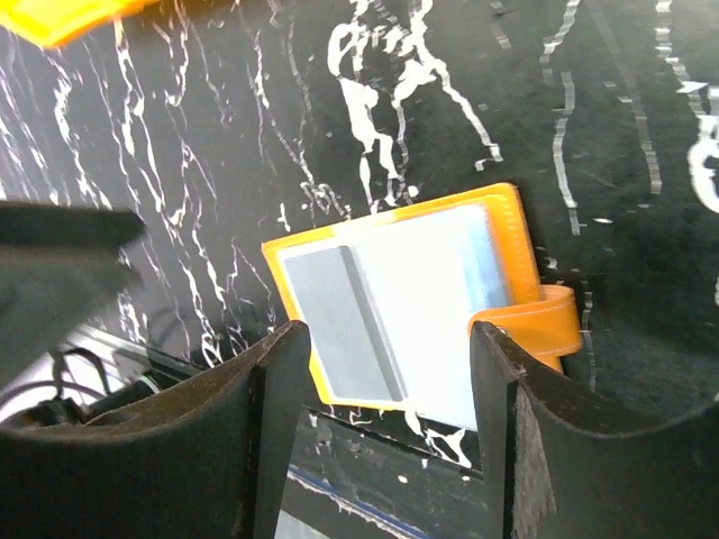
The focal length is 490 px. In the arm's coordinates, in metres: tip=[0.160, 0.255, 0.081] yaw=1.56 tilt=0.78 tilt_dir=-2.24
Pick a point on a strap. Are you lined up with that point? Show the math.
Strap: pixel (547, 321)
Spot straight below the gripper: (480, 271)
Error right in the picture ≈ 0.031 m
Error up in the picture ≈ -0.009 m
Picture right, in the arm's axes = (cos(yaw), sin(yaw)) = (cos(1.56), sin(1.56)) = (0.011, 1.000)
Picture up, in the arm's axes = (-sin(yaw), cos(yaw)) = (-1.000, 0.011)
Move = error right × picture right + error up × picture up = 0.031 × (0.011, 1.000) + (-0.009) × (-1.000, 0.011) = (0.009, 0.031) m
Goal = tip + move = (0.160, 0.255) + (0.009, 0.031) = (0.169, 0.286) m
Length of the move = √(0.009² + 0.031²) = 0.032 m
Lined up (within 0.02 m)? 0.032 ≥ 0.02, so no
